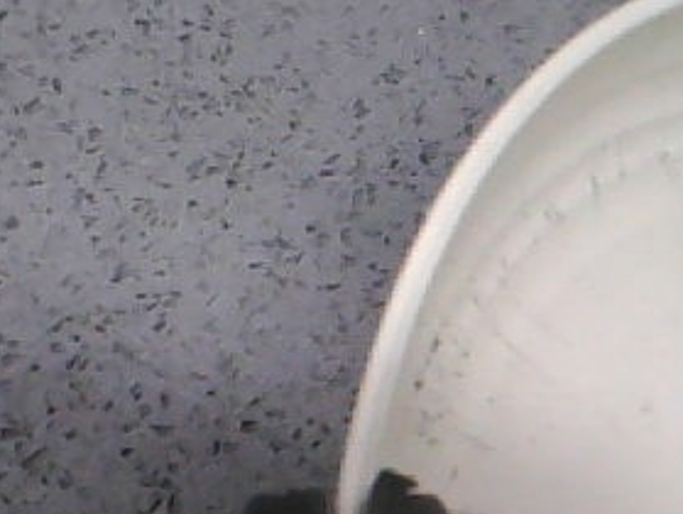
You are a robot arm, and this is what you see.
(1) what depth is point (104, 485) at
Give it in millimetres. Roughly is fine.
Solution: approximately 195mm
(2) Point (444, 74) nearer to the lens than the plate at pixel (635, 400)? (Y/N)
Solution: N
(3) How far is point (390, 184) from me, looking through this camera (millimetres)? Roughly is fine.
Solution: approximately 226mm
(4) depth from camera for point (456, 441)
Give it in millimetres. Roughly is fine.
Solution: approximately 156mm
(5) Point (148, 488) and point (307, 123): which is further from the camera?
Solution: point (307, 123)
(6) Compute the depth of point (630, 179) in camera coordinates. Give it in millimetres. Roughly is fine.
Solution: approximately 180mm
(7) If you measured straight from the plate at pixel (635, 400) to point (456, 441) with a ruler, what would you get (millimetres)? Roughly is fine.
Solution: approximately 32mm
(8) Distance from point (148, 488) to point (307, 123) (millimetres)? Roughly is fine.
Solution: approximately 75mm
